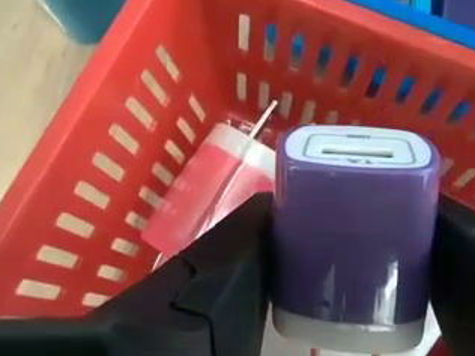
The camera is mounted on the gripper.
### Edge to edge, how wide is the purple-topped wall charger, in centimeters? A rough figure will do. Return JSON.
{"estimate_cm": 3}

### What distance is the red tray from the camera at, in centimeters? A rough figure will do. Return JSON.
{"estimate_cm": 11}

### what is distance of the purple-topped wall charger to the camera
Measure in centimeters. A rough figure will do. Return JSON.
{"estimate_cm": 8}

